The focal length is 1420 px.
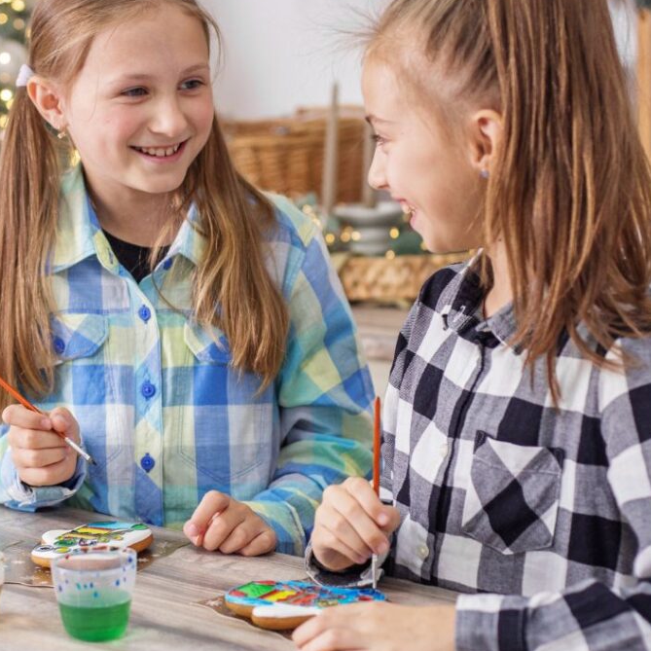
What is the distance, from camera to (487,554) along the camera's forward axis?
4.36 feet

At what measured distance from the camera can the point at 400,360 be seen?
148cm

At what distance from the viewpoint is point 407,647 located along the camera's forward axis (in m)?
1.12

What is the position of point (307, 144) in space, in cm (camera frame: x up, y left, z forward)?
(37, 4, 288)

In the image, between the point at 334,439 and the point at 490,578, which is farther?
the point at 334,439

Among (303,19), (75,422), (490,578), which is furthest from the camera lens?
(303,19)

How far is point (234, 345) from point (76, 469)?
24cm

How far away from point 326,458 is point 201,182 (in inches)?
14.7

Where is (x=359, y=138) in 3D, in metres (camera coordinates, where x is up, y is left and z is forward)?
(0.39, -0.07, 2.96)

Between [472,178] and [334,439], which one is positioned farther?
[334,439]

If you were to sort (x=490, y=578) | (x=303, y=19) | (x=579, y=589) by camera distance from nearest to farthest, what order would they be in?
(x=579, y=589) < (x=490, y=578) < (x=303, y=19)

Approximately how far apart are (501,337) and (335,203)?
1567 mm

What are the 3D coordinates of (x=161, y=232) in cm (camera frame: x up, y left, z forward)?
(12, 20, 176)

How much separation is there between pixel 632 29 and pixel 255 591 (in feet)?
6.29

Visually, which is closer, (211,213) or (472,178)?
(472,178)

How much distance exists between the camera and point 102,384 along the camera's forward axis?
1.69 meters

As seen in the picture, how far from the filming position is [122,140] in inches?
64.6

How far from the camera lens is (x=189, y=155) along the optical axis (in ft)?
5.49

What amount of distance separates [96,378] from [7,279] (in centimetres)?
16

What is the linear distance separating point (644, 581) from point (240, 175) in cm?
87

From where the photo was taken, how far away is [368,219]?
2763mm

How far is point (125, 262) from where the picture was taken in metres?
1.75

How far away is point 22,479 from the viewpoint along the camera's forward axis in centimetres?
154
